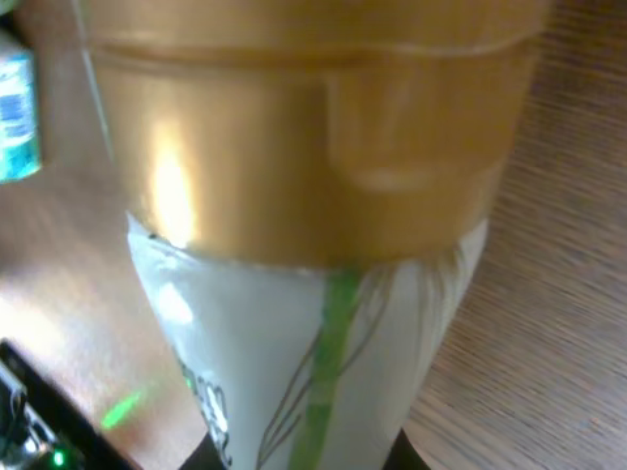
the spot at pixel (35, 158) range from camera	23.2 cm
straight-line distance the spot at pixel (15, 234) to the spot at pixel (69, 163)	15.8 cm
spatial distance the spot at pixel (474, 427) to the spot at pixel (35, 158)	25.1 cm
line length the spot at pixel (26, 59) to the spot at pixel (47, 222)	12.1 cm
